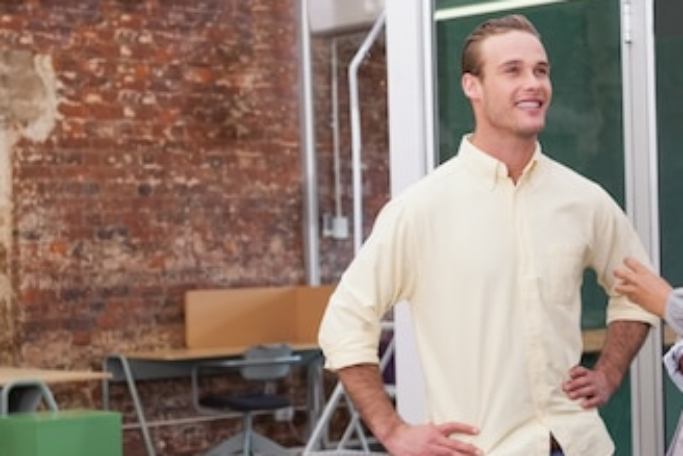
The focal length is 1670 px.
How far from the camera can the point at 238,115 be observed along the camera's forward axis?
10596 millimetres

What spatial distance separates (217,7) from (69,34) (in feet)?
3.47

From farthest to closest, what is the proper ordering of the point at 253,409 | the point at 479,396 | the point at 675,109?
1. the point at 253,409
2. the point at 675,109
3. the point at 479,396

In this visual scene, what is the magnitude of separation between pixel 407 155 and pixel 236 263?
196 inches

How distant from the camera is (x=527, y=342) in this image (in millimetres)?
3514

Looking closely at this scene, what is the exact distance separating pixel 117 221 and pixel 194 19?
1.36 m

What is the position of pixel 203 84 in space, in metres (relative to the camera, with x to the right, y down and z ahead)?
(-0.86, -0.89, 10.43)

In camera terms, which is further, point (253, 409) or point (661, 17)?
point (253, 409)

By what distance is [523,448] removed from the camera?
3447 millimetres

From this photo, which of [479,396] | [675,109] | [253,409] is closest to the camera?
[479,396]

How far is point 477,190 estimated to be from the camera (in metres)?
3.58

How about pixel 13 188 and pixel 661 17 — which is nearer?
pixel 661 17

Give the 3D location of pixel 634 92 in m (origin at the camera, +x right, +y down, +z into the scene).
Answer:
(0.86, -0.40, 4.94)

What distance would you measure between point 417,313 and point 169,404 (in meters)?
6.71

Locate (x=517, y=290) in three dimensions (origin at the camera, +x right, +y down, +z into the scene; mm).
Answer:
(372, 132, 3533)

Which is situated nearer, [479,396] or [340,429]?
[479,396]

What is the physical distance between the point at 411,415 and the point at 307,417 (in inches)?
197

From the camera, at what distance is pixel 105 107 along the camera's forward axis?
10.0 metres

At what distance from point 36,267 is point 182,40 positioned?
5.61 ft

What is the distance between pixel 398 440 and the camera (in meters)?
3.48

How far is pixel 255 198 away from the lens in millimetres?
10682

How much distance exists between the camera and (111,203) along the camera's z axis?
10.1 m

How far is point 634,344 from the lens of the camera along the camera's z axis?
148 inches
